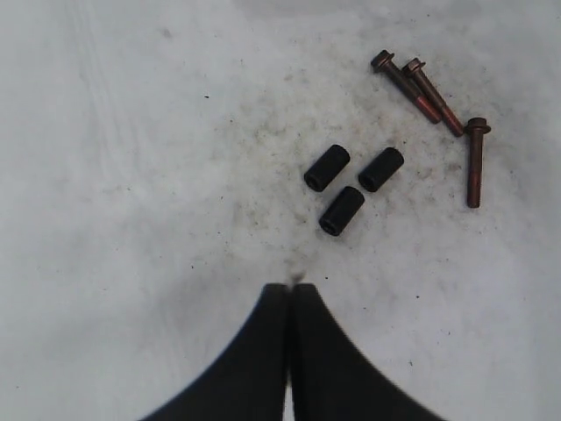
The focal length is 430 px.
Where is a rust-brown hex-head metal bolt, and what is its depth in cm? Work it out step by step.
Pixel: (476, 129)
Edge pixels: (477, 117), (477, 207)
Apparent span = 207 - 117 = 90 px
Physical span: about 7.3 cm
Distance from the camera = focal length * physical span / apparent span = 430 * 7.3 / 90 = 34.9 cm
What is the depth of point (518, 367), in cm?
32.0
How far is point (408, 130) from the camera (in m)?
0.348
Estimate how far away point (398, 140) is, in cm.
34.3
